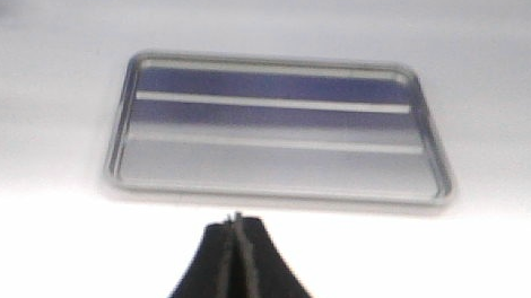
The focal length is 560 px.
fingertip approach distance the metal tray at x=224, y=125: 0.29 m
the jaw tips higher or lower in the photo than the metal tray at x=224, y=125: lower
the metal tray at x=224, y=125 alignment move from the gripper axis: left: 0.01 m, then down: 0.09 m
